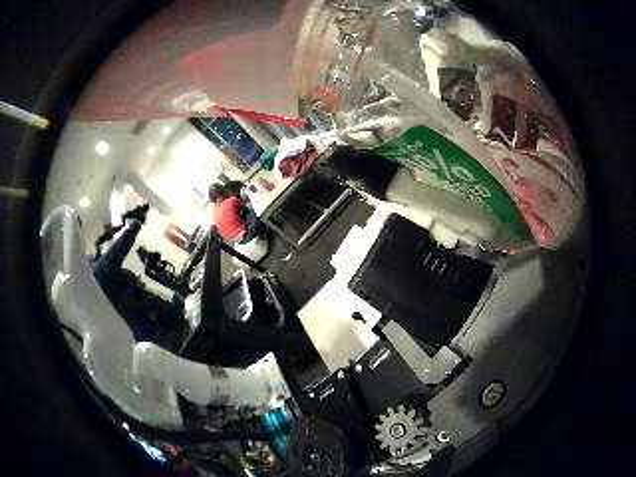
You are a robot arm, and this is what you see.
* **camera range to the spot at pixel 213,132 (feet):** 12.7
* **the spot at pixel 334,322 depth value (feet):** 1.2
* **the spot at pixel 289,287 → the spot at pixel 334,322 length (feet):** 3.7
* **3D distance between the spot at pixel 225,128 and the spot at pixel 283,265 (feet):** 18.5
* **the spot at pixel 253,267/the spot at pixel 283,265 closer to camera:** spot at pixel 253,267
* **straight-line distance the spot at pixel 253,267 to the spot at pixel 213,132 (feet):** 18.7
* **the spot at pixel 289,287 depth from viewpoint (feet):** 4.6
* **the spot at pixel 225,128 distance to camera (feet):** 13.3
